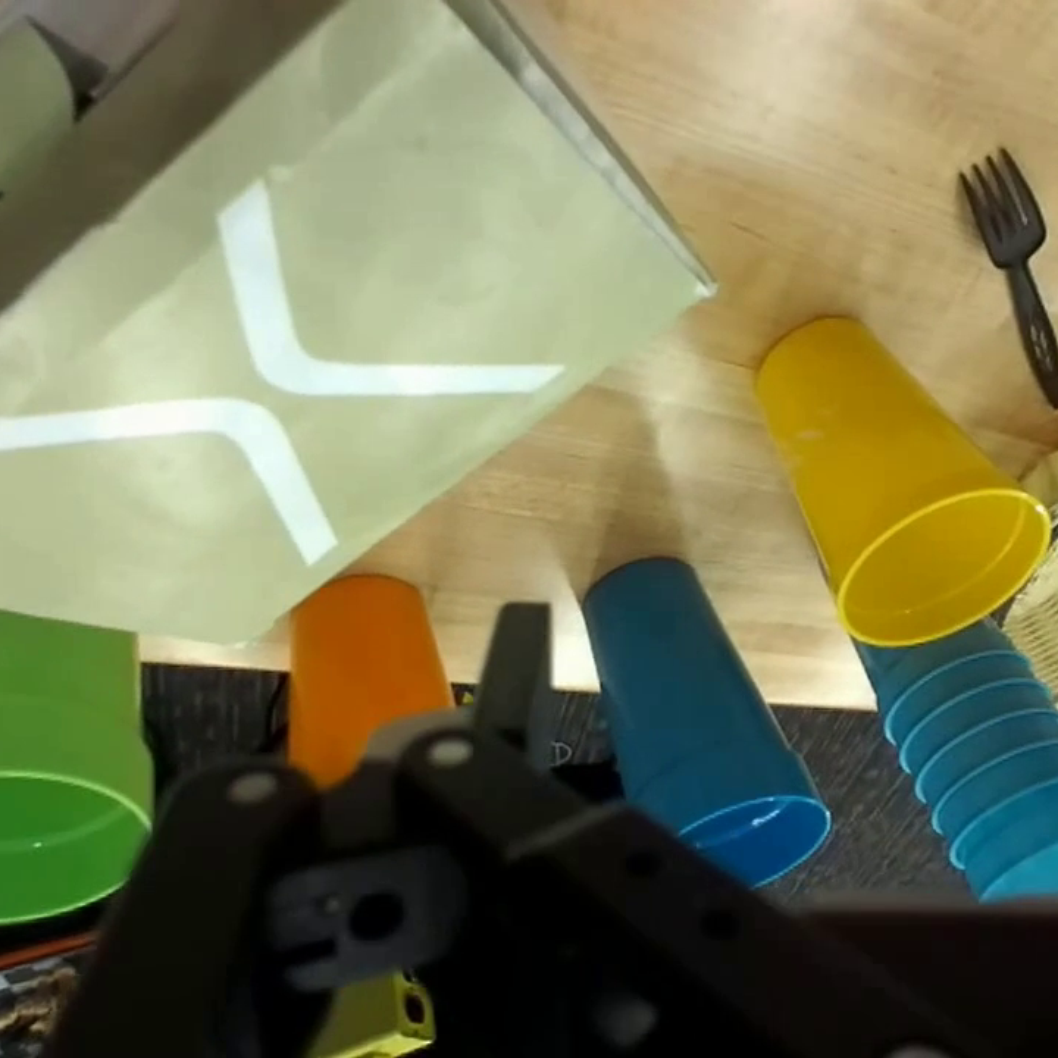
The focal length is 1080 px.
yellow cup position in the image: (877, 457)
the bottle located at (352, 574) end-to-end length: Bottle not found.
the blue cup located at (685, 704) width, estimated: 7.4 cm.
